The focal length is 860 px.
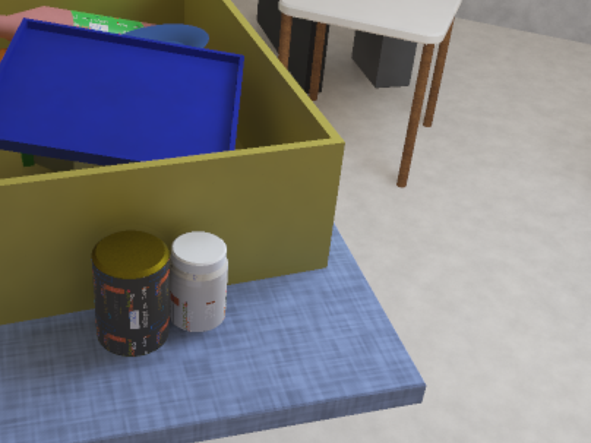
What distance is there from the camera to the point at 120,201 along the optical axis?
84.6 cm

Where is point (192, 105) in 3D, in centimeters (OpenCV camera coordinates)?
(-12.1, -13.6, 101.2)

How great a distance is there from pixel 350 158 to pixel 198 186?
1690mm

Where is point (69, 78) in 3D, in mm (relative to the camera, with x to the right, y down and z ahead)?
(-265, -168, 1006)

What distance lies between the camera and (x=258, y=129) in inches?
44.61

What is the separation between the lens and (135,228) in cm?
87.2

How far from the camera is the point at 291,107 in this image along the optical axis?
1.008m

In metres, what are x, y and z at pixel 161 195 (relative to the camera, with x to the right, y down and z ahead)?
(-0.134, -0.026, 0.860)

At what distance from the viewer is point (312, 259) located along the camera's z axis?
3.248 ft

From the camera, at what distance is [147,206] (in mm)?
862

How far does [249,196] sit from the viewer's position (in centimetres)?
90.3

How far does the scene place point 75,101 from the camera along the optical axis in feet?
3.195

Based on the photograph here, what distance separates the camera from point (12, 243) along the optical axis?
2.716ft

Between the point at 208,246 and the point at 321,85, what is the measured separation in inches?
80.13
